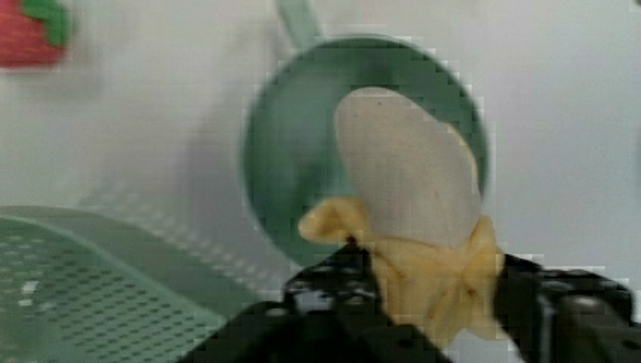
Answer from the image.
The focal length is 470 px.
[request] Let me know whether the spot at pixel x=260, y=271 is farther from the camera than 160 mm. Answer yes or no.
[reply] Yes.
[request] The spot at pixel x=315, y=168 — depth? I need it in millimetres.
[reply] 269 mm.
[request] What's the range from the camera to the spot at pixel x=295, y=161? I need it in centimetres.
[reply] 26.8 cm.
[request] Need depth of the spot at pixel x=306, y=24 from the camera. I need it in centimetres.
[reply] 30.0 cm.
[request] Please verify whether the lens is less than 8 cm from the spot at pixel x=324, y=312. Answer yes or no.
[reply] No.
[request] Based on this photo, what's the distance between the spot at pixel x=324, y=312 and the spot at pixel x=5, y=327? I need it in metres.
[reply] 0.263 m.
